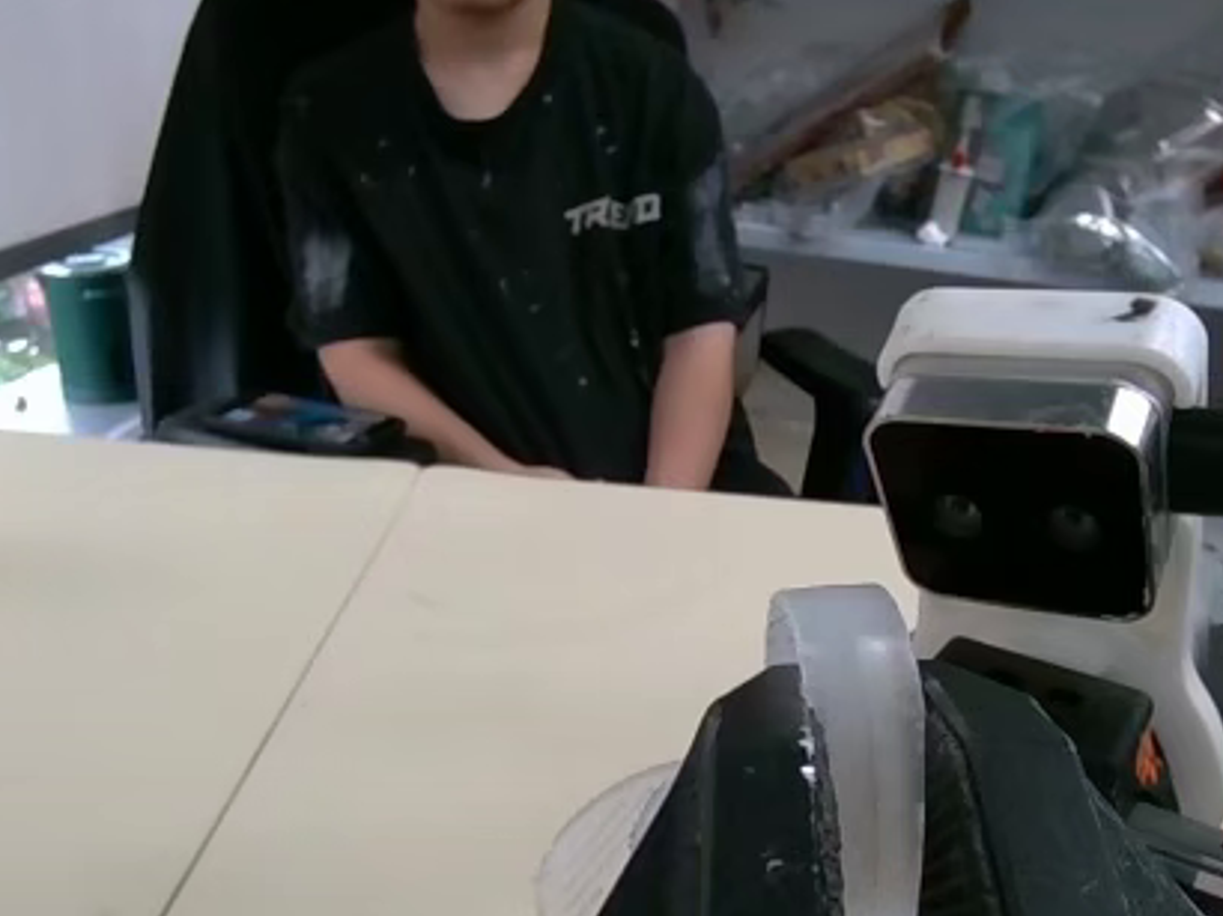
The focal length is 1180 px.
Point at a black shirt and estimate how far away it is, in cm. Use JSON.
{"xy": [505, 222], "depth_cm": 100.5}
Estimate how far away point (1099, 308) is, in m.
0.166
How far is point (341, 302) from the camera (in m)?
1.013
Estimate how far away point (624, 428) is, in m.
1.080
